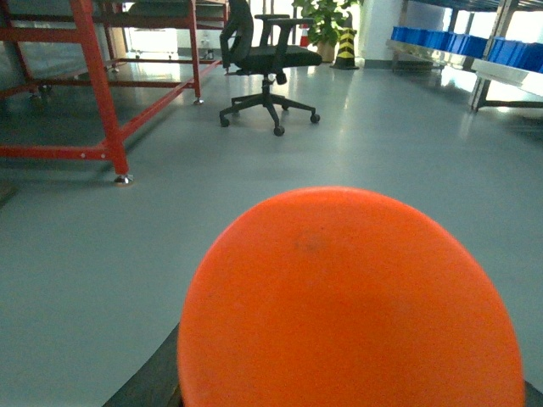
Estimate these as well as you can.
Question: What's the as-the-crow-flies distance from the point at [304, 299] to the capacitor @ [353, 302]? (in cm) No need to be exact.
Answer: 1

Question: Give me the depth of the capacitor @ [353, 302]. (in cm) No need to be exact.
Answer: 7

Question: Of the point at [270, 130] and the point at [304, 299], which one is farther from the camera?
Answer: point at [270, 130]

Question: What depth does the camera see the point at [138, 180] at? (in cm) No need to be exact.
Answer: 147

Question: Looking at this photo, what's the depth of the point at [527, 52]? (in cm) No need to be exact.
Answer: 198

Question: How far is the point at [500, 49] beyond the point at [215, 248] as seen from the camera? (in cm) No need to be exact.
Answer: 210

